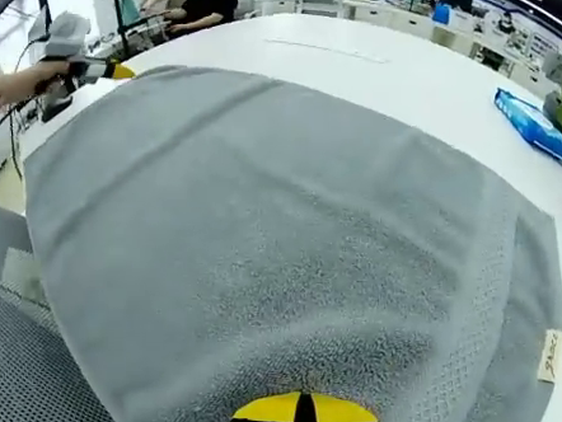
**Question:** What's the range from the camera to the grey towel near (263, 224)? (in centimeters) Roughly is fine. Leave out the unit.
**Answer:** 17

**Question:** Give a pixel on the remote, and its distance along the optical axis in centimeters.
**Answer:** not in view

